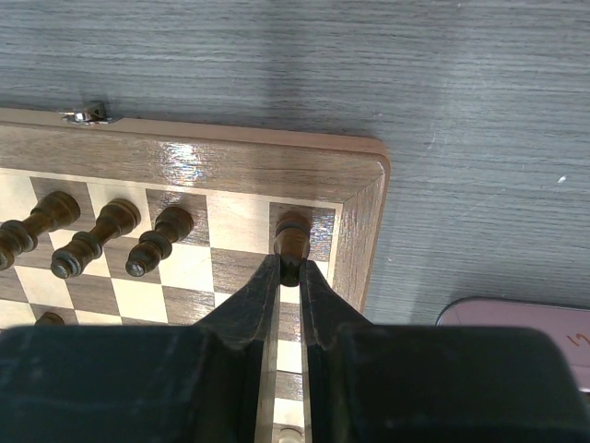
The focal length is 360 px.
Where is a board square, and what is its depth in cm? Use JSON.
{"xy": [194, 203], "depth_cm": 17.4}
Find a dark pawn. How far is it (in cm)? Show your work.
Pixel: (172, 226)
Opposite edges: (146, 232), (170, 254)
Size in the image = sqrt((170 - 146)^2 + (254 - 232)^2) = 33 px
Physical size ≈ 1.4 cm
Distance = focal length * physical size / size in the image = 360 * 1.4 / 33 = 15.3 cm
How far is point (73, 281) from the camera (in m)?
0.211
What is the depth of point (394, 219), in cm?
19.2
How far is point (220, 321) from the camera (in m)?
0.080
